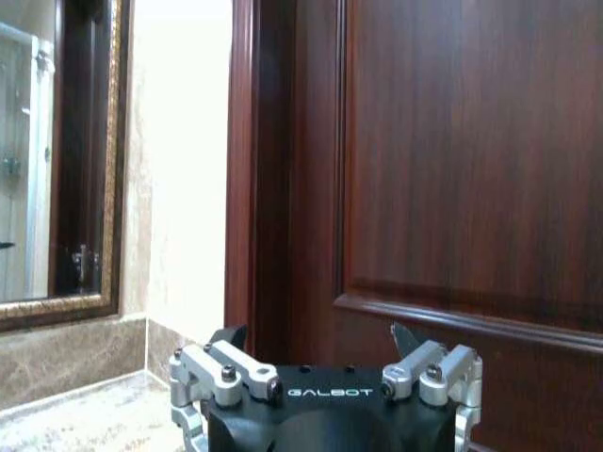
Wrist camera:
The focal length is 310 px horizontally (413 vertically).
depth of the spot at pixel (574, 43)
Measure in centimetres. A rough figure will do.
39 cm or so.
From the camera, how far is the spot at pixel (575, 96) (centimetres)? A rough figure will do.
The camera is 39 cm from the spot at pixel (575, 96).
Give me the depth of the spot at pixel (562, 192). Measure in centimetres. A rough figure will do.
Close to 39 cm.
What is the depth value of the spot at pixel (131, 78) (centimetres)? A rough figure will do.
The spot at pixel (131, 78) sits about 85 cm away.
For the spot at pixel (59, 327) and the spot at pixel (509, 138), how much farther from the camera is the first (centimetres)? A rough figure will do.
Approximately 29 cm.
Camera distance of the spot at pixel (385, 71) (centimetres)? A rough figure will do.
Depth: 56 cm.
